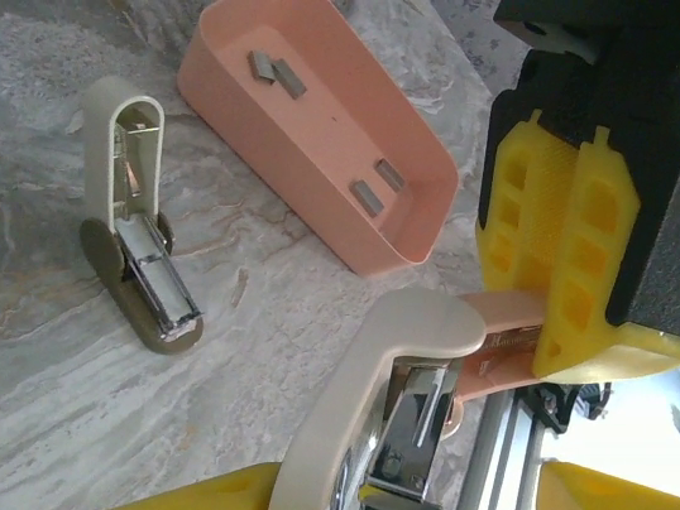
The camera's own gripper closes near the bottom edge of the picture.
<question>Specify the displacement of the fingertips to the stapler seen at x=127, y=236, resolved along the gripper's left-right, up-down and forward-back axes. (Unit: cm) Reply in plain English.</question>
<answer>Looks like 12.0 centimetres to the left, 0.9 centimetres up and 12.6 centimetres forward.</answer>
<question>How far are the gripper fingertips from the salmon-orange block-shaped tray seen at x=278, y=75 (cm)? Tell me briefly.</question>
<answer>approx 31.5 centimetres</answer>
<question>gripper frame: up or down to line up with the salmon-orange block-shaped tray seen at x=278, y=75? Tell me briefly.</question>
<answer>It's up.</answer>
